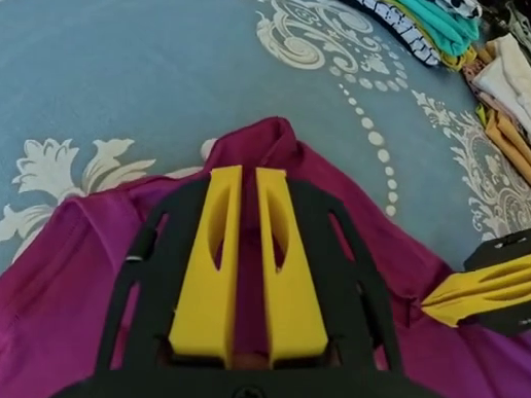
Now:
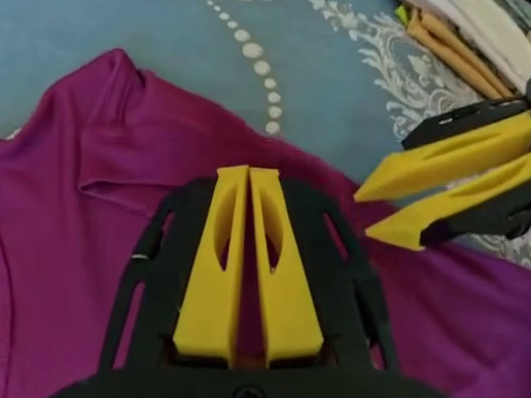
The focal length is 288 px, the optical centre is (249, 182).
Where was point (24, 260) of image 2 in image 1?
hidden
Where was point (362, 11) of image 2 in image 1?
[452, 110]
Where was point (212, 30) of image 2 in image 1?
[344, 112]
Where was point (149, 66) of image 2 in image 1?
[297, 136]
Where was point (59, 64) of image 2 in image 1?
[215, 113]
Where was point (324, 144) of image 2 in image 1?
[426, 229]
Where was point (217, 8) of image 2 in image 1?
[346, 92]
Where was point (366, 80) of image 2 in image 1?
[457, 176]
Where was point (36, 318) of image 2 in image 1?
hidden
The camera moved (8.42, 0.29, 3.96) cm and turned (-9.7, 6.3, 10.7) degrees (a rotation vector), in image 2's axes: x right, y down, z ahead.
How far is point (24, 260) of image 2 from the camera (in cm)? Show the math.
In image 1: hidden, so can't triangulate
Depth by eye ≈ 13.6 cm
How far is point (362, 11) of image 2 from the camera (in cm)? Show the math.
In image 1: (452, 110)
Lens distortion: too large to triangulate
Depth by eye ≈ 32.1 cm
